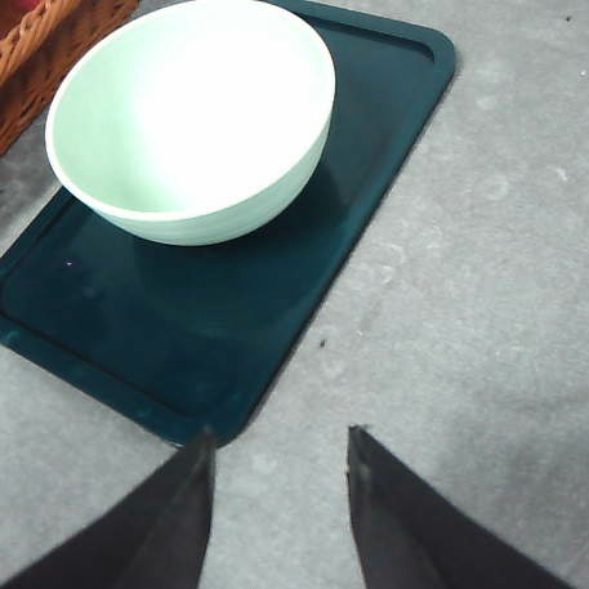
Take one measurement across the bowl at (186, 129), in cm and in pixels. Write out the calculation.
Physical size ≈ 12.9 cm
Opposite edges: (48, 122), (329, 122)
Size in the image = 329 - 48 = 281 px
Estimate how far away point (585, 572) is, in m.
0.210
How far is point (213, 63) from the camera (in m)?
0.306
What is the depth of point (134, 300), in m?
0.289
